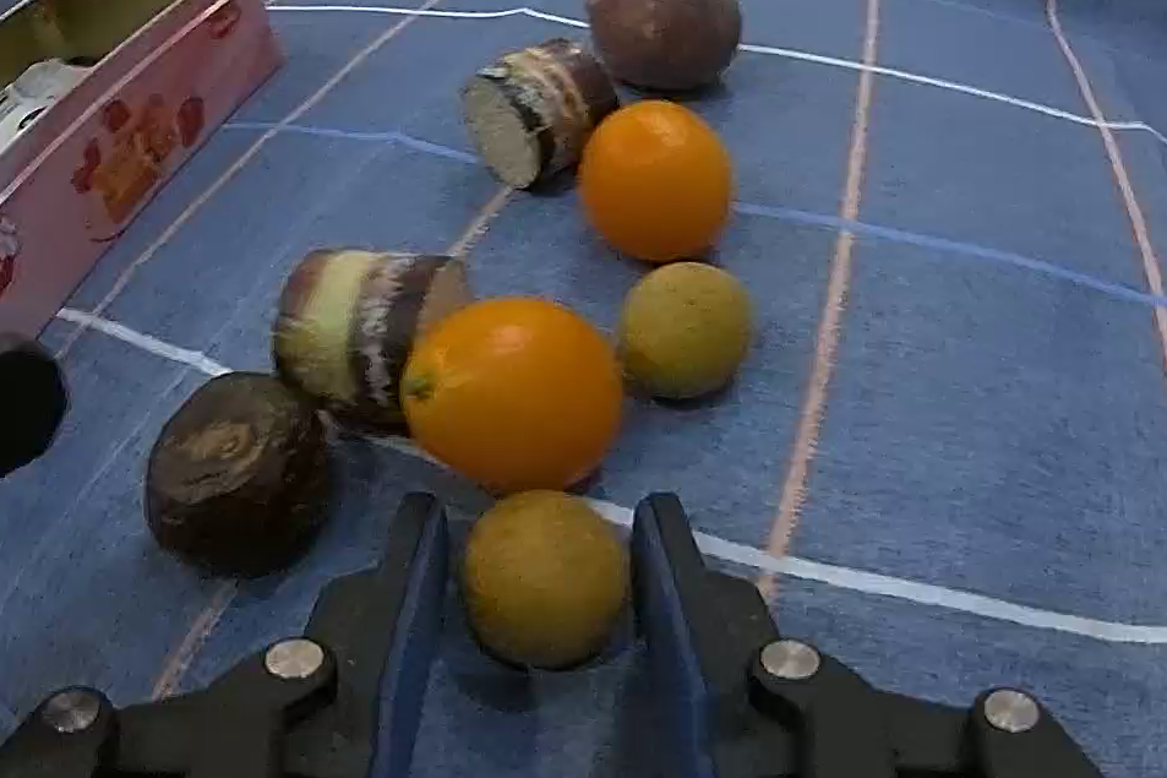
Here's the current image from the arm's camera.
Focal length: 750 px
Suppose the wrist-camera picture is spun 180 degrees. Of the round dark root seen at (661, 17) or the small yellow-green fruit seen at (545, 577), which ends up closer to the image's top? the small yellow-green fruit
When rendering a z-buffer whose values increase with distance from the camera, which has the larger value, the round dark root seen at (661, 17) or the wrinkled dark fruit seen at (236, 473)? the round dark root
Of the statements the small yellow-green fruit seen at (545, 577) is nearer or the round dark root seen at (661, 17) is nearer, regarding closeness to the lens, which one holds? the small yellow-green fruit is nearer
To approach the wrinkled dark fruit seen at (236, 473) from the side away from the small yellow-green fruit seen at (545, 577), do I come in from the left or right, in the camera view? left
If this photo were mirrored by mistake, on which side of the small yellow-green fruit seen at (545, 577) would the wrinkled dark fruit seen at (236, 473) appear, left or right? right
